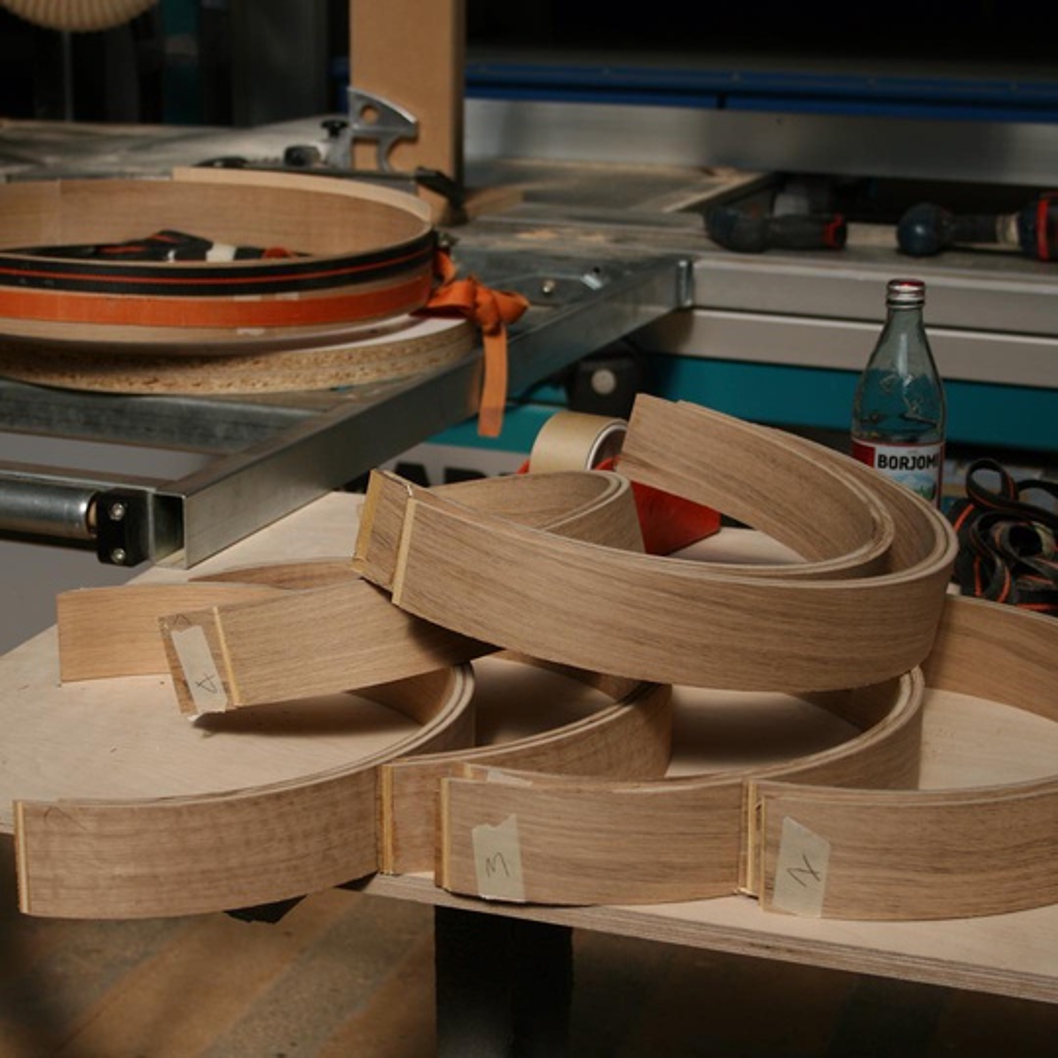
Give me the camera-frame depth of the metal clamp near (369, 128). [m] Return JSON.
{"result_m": 2.51}

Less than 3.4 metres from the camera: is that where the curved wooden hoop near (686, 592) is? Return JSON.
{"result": true}

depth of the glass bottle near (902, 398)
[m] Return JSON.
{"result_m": 1.89}

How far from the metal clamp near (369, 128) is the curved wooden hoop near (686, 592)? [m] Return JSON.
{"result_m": 1.21}

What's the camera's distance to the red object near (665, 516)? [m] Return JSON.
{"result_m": 1.75}

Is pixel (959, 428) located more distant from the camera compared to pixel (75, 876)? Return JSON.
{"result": true}

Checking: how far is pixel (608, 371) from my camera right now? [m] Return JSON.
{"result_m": 2.39}

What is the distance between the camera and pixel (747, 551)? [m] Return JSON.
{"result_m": 1.79}

